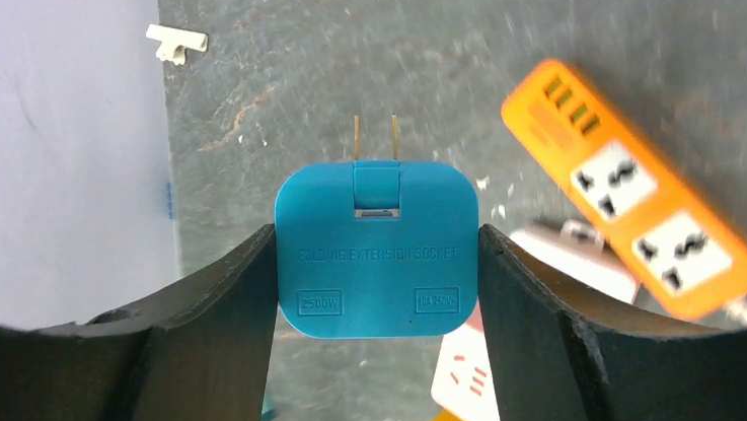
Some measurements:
To reach the blue folding plug, which way would the orange socket block at (681, 249) need to slide across the image, right or left?
Left.

Given the white power strip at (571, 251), is the blue folding plug left or right of it in the image?
Left.

to bring the blue folding plug to the white power strip, closer to camera or farther from camera?
Farther.

Is the orange socket block at (681, 249) wider than what fits between fingers that open to 8 cm? Reply YES or NO.
NO.

i need to know: does the orange socket block at (681, 249) go farther from the camera or closer to the camera when it's moved to the blue folding plug?
Closer.

